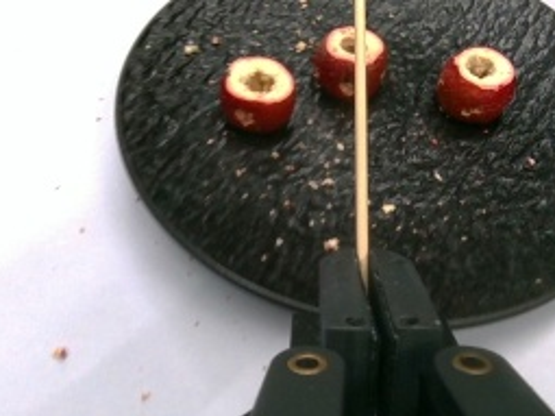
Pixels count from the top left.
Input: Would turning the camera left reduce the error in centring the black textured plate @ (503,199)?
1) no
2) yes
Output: 1
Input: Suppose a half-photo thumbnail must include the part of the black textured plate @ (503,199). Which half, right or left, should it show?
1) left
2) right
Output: 2
